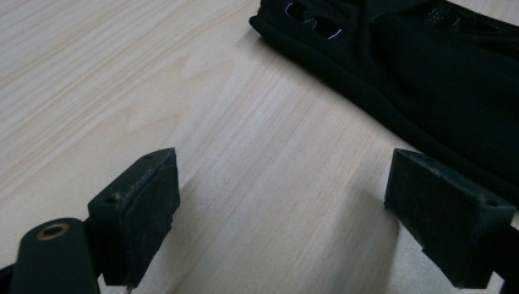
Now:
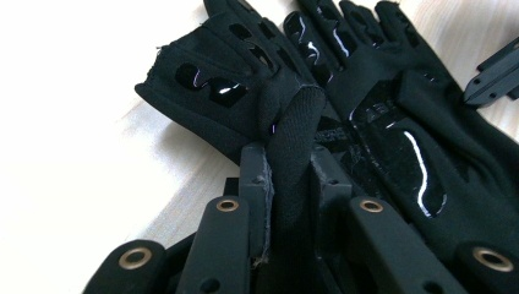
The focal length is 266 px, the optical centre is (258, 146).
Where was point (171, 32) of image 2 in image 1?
out of view
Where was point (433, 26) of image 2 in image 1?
out of view
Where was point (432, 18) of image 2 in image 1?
out of view
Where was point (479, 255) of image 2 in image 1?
on the gripper
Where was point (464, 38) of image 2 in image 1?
out of view
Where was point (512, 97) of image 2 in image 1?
out of view
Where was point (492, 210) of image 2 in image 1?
out of view
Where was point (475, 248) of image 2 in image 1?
on the gripper
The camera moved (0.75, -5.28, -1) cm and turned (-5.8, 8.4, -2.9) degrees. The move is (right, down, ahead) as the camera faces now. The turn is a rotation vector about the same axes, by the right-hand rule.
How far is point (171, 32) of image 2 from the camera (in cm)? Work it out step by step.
In image 1: out of view, so can't triangulate
Depth by eye ≈ 16.5 cm
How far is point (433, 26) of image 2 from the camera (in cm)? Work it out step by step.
In image 1: out of view, so can't triangulate
Depth by eye ≈ 20.6 cm
